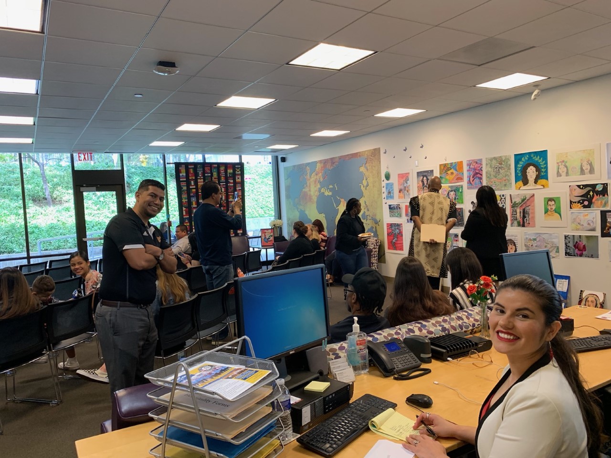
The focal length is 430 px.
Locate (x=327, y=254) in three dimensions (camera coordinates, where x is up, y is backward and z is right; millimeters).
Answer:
(-512, -8703, 454)

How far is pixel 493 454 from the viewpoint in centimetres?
119

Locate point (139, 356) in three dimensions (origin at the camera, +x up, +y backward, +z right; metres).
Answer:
(-0.82, -2.76, -1.07)

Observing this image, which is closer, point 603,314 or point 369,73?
point 603,314

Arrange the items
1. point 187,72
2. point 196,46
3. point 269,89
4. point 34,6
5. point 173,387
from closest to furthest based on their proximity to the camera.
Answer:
1. point 173,387
2. point 34,6
3. point 196,46
4. point 187,72
5. point 269,89

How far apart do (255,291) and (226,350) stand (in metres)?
1.95

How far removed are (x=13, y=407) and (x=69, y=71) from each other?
2919 millimetres

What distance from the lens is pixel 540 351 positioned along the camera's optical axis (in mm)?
1295

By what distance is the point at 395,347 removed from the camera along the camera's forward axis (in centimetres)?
213

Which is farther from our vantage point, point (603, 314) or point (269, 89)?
point (269, 89)

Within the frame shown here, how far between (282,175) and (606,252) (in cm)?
785

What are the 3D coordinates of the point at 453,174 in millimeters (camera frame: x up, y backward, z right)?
(851, -6688, 2320)

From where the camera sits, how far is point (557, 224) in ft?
17.6

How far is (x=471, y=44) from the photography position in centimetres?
365

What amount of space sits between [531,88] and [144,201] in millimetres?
4918

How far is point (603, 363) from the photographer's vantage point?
207 centimetres

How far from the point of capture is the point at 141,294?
264 cm

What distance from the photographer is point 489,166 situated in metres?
6.15

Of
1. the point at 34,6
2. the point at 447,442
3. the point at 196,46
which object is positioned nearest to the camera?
the point at 447,442

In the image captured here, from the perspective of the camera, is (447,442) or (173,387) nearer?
(173,387)

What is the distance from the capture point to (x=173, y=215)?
1009 centimetres

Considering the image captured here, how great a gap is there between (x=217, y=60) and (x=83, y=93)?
177 cm

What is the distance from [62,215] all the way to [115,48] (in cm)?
695
